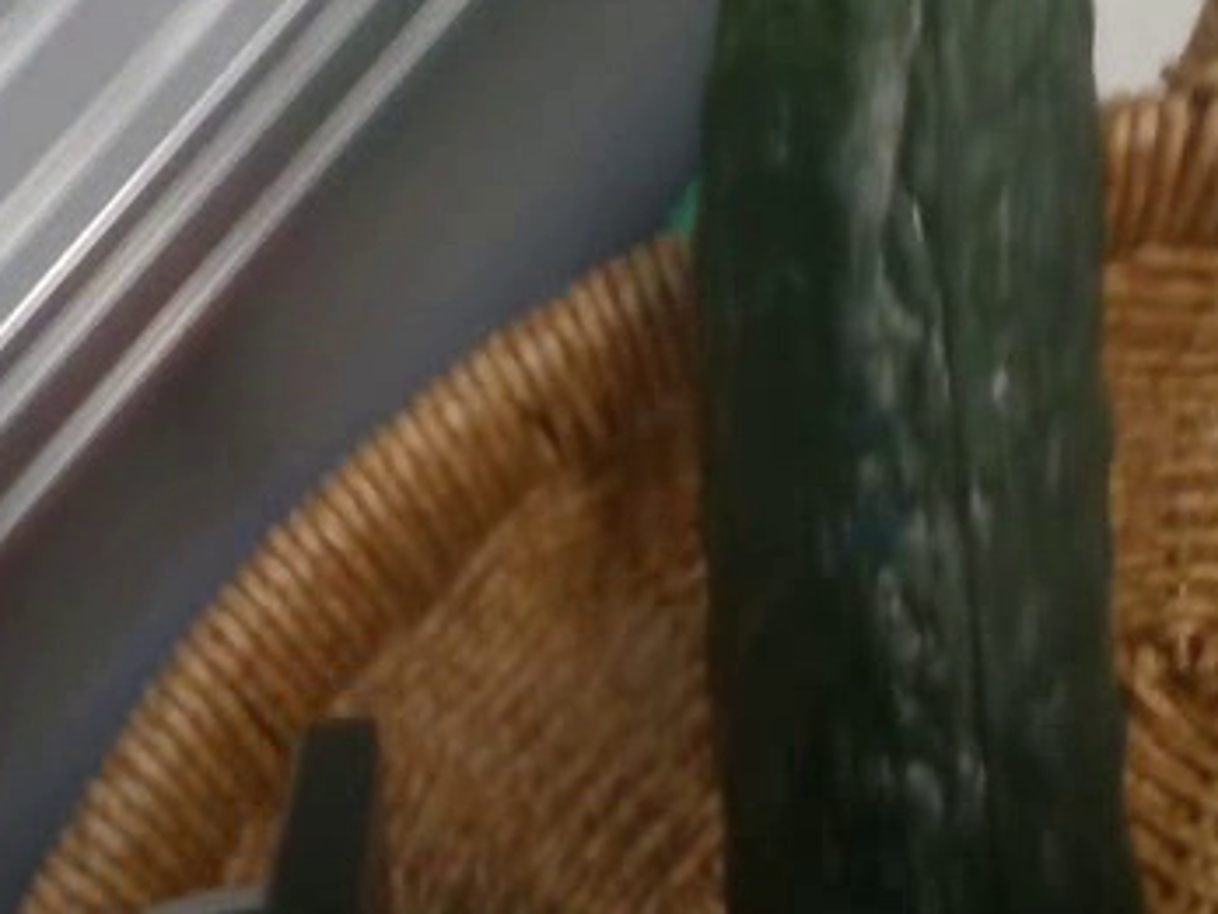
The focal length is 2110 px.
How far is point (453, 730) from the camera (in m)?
0.246
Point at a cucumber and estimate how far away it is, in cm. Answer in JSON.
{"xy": [904, 464], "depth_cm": 18.2}
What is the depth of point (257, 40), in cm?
43.4
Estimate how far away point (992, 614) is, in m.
0.180
